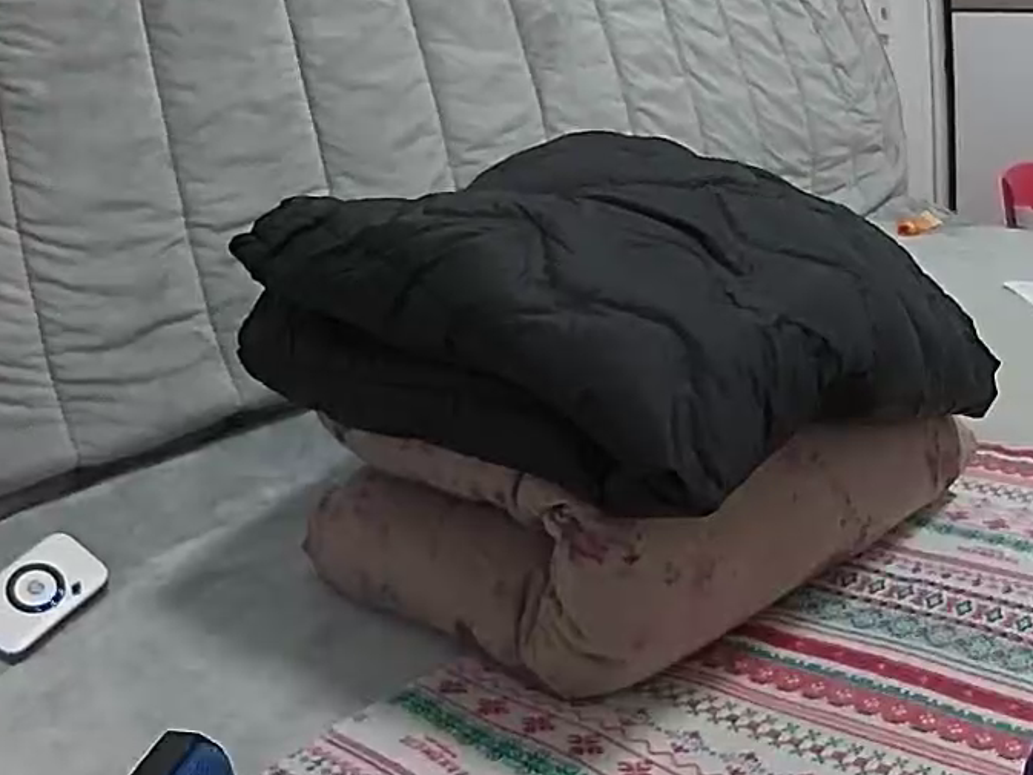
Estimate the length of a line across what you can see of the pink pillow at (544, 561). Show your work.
True span ≈ 30.9 cm
Edge pixels: (317, 567), (852, 554)
Span in the image = √((852 - 317)² + (567 - 554)²) = 535 px
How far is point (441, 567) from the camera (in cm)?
48.1
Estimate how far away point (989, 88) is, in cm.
210.6
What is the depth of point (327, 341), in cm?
43.2
